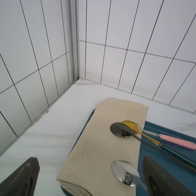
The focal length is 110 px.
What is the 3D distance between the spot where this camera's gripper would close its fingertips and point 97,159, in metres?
0.148

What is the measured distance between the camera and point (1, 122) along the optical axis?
0.867ft

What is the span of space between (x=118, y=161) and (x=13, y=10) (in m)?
0.388

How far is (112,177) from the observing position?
8.25 inches

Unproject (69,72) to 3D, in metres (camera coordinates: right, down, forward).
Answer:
(-0.135, -0.114, 0.504)

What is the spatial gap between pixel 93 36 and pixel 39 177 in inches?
17.29

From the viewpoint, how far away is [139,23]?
1.164 ft

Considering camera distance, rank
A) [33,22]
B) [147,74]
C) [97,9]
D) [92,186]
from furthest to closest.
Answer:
[147,74], [97,9], [33,22], [92,186]

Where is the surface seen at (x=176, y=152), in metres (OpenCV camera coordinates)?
(0.174, 0.116, 0.271)

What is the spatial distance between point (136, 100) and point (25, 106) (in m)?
0.389

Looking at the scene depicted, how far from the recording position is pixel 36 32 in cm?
29.8

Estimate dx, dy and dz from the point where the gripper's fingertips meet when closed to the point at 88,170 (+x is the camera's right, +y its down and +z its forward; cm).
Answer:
(-0.8, 7.8, 11.2)

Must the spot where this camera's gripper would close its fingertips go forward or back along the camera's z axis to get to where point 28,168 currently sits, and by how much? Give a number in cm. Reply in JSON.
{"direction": "back", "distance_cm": 2.1}

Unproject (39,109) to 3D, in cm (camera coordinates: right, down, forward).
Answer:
(-21.7, 3.9, 38.3)

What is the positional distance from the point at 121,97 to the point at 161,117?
14.1 cm

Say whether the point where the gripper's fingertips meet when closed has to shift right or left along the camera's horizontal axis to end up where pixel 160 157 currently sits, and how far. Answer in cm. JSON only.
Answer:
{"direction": "right", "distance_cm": 15.0}

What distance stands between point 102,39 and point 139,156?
37.4 cm

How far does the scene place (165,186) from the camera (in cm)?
7.2

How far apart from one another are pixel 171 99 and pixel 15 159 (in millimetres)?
516

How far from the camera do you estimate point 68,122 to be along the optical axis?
0.316m

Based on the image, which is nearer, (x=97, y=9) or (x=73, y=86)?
(x=97, y=9)

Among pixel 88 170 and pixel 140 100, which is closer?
pixel 88 170

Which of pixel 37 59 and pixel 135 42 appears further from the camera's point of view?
pixel 135 42

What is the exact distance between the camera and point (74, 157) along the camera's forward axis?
21.8cm

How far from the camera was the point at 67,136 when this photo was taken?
28.2cm

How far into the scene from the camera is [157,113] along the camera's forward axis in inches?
15.54

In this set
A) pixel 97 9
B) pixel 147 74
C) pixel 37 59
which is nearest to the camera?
pixel 37 59
